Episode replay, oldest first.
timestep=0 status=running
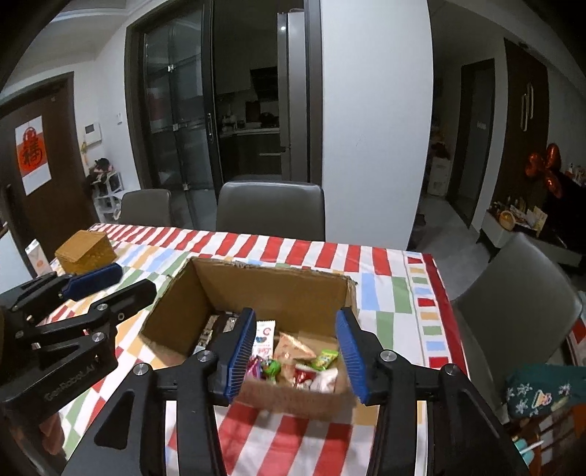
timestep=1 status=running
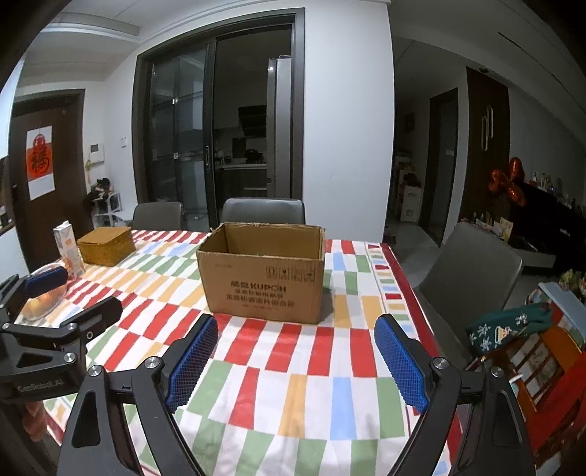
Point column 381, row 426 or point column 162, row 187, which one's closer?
In this photo, of point column 162, row 187 and point column 381, row 426, the one closer to the camera is point column 381, row 426.
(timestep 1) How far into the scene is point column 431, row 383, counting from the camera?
The camera sees point column 431, row 383 at a depth of 0.065 meters.
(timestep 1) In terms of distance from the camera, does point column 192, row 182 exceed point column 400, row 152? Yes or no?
no
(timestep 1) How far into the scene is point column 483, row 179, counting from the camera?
Relative to the camera, point column 483, row 179 sits at a depth of 1.789 meters.
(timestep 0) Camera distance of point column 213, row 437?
The depth of point column 213, row 437 is 0.043 meters.
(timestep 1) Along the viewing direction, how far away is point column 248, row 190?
The photo places point column 248, row 190 at a depth of 3.615 meters.
